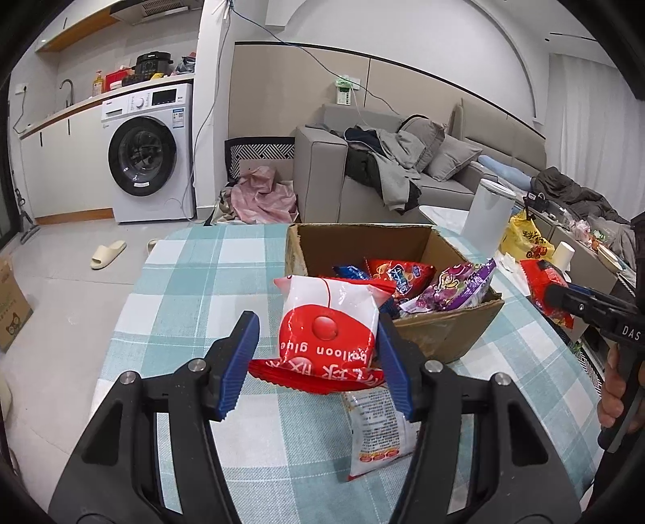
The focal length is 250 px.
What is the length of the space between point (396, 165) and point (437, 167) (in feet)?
1.81

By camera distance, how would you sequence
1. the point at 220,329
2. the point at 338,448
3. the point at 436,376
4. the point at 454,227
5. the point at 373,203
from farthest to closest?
the point at 373,203, the point at 454,227, the point at 220,329, the point at 338,448, the point at 436,376

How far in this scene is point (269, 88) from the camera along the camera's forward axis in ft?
6.31

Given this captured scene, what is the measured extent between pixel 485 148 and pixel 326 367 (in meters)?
3.31

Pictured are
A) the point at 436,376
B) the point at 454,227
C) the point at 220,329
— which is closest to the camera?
the point at 436,376

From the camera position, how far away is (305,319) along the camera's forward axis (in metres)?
0.11

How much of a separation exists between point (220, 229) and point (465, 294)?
54.9cm

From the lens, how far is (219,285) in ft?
1.39

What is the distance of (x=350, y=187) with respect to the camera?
166.1 centimetres

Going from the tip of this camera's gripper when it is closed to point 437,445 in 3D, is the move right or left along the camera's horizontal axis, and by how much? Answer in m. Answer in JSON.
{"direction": "right", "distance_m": 0.028}

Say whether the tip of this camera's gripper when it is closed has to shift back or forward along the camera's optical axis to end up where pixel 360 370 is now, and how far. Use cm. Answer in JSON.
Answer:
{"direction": "back", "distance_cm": 3.2}

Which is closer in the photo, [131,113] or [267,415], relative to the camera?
[267,415]

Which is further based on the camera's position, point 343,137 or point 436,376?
point 343,137

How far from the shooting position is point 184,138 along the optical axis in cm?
144.5

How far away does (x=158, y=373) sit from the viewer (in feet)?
0.84

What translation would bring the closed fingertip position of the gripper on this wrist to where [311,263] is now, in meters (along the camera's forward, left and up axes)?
(0.268, 0.006, 0.017)

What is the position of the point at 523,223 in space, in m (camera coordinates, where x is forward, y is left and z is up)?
(0.882, -1.004, 0.142)

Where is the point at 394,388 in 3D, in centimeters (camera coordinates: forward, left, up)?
(7.4, -2.8, -4.8)

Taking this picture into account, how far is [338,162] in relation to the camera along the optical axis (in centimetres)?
150.8

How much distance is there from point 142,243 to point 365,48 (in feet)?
8.57

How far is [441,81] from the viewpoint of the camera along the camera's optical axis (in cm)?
201.6

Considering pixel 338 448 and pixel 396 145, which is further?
pixel 396 145

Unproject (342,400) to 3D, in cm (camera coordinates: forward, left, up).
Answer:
(26.9, -3.4, -18.4)

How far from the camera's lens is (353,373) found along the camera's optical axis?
0.10 meters

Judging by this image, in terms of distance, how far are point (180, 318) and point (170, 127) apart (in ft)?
5.33

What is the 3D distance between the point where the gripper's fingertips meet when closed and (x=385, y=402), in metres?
0.16

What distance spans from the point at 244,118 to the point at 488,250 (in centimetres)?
222.1
